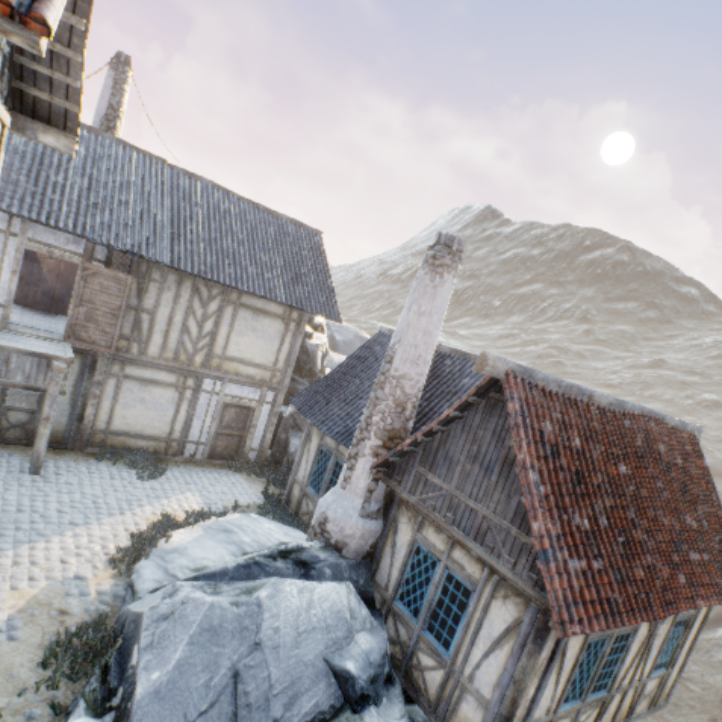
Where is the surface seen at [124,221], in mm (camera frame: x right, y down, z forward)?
(-6352, -3680, 13534)

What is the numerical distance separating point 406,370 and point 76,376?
9.55 meters

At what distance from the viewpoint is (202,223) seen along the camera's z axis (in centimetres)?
1557

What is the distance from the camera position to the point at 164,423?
15.0 meters

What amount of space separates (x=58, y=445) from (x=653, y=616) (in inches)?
576

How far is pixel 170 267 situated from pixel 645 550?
12929mm

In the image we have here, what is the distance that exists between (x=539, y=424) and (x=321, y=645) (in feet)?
16.2

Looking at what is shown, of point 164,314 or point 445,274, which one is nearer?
point 445,274

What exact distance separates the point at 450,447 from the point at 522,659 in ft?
11.3

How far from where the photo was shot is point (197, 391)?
15337 millimetres

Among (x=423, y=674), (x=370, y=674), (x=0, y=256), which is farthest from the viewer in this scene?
(x=0, y=256)

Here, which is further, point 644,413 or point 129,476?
point 129,476

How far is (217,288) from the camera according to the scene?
15.0 metres

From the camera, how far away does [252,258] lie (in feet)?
52.3

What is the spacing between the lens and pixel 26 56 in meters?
6.55

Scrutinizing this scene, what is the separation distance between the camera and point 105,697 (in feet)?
20.3

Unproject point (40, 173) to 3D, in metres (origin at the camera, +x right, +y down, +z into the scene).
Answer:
(-8.07, -4.65, 12.79)

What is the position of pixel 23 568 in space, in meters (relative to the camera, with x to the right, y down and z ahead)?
(-6.00, 3.71, 8.41)

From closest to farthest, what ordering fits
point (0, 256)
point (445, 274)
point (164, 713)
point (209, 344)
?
point (164, 713), point (445, 274), point (0, 256), point (209, 344)

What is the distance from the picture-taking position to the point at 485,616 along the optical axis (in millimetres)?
7316

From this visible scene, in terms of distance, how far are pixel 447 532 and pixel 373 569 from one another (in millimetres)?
2221

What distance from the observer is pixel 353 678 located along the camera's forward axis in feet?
23.3

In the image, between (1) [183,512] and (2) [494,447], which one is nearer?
(2) [494,447]
